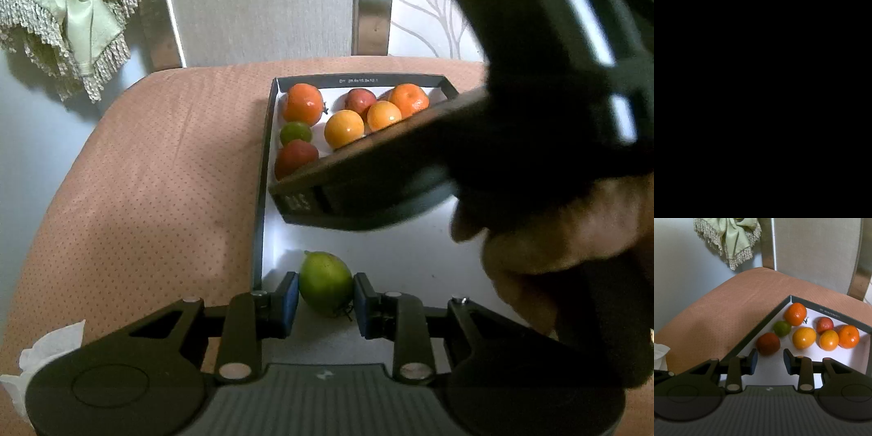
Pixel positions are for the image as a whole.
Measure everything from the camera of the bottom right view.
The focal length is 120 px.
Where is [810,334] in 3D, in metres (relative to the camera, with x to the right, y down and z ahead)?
(0.070, 0.012, 0.176)

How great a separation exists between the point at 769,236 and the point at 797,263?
0.452 ft

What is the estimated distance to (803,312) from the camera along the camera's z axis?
0.202 meters

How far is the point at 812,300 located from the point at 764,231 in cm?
30.4

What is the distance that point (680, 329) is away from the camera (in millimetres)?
256

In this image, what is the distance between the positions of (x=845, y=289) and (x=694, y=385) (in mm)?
426

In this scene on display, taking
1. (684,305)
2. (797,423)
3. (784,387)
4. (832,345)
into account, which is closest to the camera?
(797,423)

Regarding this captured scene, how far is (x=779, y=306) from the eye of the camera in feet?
0.695

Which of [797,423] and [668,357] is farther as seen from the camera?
[668,357]

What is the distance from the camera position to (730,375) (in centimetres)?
6.9

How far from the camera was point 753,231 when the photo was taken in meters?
0.339

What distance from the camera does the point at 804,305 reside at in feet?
0.718

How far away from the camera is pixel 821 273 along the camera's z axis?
1.120 feet

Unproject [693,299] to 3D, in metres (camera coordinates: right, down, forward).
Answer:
(-0.311, -0.116, 0.485)

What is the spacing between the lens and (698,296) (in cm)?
49.7

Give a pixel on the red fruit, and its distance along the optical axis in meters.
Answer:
[767,344], 0.175 meters

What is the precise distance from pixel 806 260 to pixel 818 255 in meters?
0.045

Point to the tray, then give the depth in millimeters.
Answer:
[832,314], 191 millimeters

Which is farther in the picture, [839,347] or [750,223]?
[750,223]
